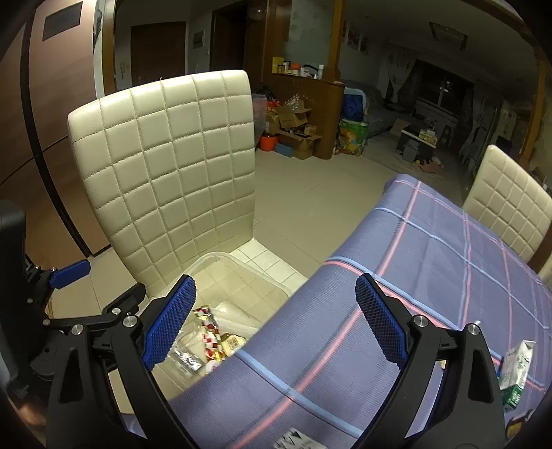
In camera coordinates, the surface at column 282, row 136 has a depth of 221 cm.
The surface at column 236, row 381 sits 15 cm from the camera.
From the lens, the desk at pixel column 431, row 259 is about 27 cm away.
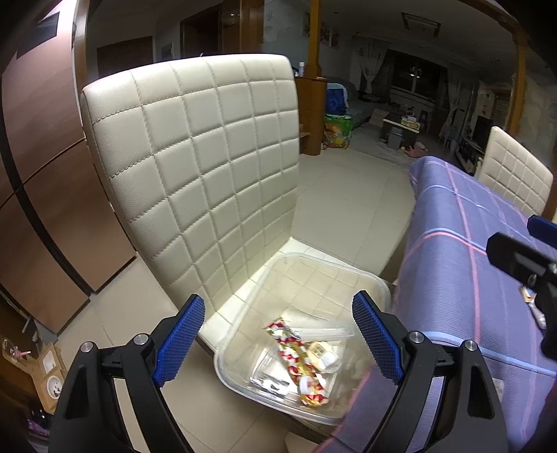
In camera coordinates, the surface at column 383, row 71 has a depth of 383 cm.
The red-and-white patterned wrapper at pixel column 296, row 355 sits 37 cm from the camera.
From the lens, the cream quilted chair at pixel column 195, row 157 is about 28 cm away.
